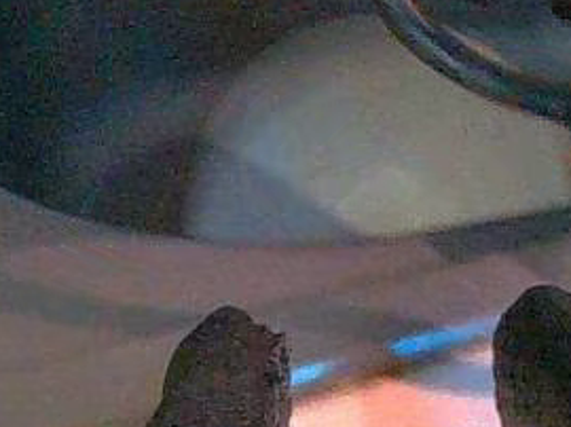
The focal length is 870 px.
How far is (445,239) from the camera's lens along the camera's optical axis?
17.5 cm

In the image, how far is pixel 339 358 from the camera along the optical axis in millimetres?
151

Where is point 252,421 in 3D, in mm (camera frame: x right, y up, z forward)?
(-3, -19, 78)

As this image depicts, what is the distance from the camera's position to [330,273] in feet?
0.558

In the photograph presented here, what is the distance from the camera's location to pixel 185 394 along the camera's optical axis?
0.080 meters

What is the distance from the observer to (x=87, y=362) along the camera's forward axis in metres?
0.154

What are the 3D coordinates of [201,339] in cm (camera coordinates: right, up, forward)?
(-0.9, -1.4, 9.3)

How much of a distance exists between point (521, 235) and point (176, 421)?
0.382 ft

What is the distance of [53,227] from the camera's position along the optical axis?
188mm

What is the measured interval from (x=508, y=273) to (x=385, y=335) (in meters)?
0.030

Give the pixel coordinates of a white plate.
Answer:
(379, 144)

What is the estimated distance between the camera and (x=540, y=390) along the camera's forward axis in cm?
8.5

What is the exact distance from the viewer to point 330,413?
0.471 feet

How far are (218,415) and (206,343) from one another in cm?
1.5
